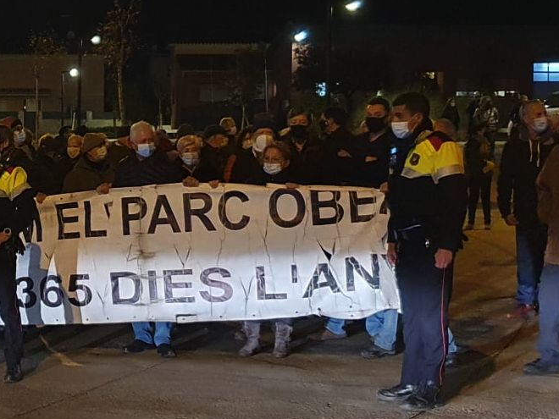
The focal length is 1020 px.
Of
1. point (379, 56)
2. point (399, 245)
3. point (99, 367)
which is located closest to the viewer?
point (399, 245)

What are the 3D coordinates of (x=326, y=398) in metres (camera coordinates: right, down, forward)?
(0.31, 1.24, 6.68)

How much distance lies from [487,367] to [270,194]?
2.12m

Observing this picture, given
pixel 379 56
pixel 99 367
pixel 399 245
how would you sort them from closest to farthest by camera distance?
pixel 399 245, pixel 99 367, pixel 379 56

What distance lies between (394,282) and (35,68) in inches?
2075

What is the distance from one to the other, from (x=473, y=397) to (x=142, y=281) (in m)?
2.81

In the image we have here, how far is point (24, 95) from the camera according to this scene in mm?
77403

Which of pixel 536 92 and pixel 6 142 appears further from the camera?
pixel 536 92

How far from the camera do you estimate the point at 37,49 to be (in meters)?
56.8

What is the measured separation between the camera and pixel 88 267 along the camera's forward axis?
8129 mm

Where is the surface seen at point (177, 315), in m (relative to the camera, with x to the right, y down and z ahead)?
(-0.80, 0.84, 7.98)

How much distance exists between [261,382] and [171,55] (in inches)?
2801

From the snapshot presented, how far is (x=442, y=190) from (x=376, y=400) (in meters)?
1.48

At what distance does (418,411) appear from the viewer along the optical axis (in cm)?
632

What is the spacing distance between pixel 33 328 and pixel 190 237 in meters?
1.88

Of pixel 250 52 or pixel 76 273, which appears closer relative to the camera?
pixel 76 273

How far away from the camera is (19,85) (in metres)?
78.2

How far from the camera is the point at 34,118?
2771 inches

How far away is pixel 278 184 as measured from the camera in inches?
318

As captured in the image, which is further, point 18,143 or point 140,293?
point 18,143

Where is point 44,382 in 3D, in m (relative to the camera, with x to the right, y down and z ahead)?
(-1.68, 1.24, 7.20)

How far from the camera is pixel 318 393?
268 inches

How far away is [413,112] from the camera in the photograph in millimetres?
6446
